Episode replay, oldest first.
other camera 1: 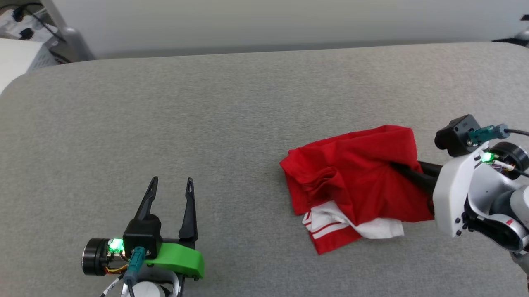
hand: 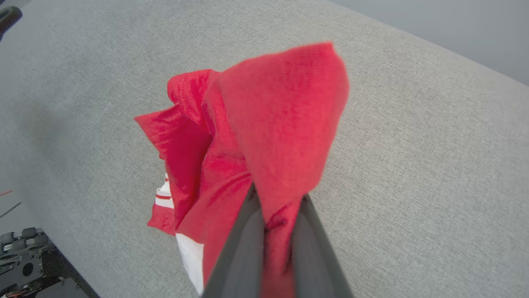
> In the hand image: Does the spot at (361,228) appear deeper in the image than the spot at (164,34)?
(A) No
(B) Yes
(A)
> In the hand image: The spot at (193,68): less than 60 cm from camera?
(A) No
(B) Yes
(B)
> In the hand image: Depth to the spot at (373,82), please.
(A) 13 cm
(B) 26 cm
(B)
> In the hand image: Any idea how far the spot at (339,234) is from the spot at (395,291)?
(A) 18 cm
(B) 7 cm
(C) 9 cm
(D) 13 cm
(B)
